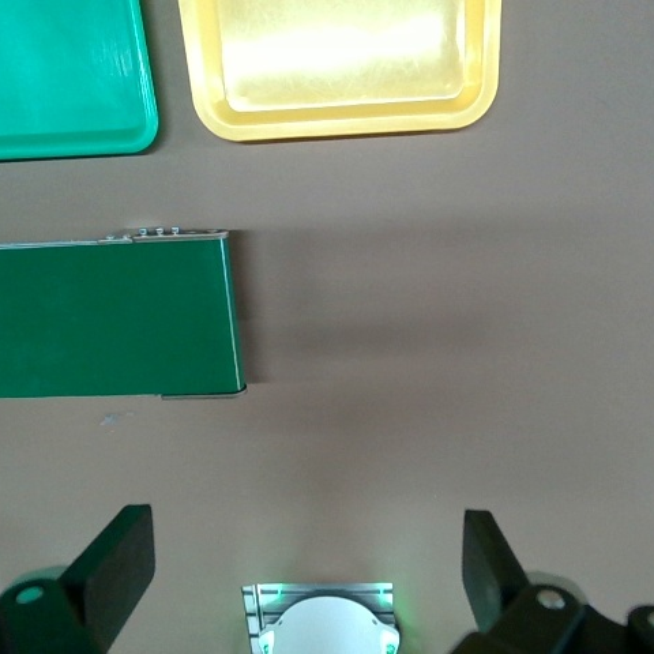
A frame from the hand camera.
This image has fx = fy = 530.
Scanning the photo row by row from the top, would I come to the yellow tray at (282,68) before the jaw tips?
yes
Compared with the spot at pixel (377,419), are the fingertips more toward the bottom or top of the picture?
bottom
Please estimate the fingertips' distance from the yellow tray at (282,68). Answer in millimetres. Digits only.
429
